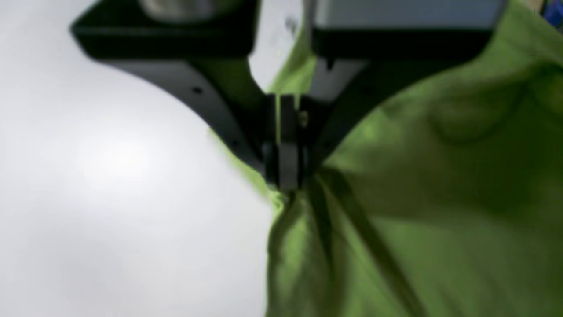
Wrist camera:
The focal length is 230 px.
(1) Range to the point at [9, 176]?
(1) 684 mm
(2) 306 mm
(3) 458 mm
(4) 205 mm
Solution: 4
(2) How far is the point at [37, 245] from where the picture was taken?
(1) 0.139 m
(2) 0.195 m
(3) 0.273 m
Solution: 2
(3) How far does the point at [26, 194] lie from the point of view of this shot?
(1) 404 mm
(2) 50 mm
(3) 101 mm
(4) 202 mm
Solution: 4
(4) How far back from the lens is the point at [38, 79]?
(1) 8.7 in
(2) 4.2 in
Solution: 1
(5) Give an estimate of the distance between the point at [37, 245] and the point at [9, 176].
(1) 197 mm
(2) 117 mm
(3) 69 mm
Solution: 3
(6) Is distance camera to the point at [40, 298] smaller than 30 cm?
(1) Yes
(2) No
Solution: 1
